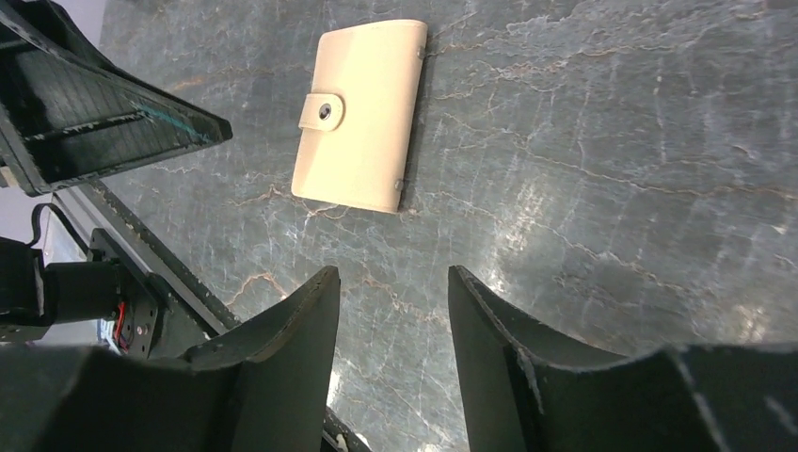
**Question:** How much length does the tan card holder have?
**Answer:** Estimated 10.3 centimeters.

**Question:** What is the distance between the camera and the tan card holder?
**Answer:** 23.0 centimeters from the camera.

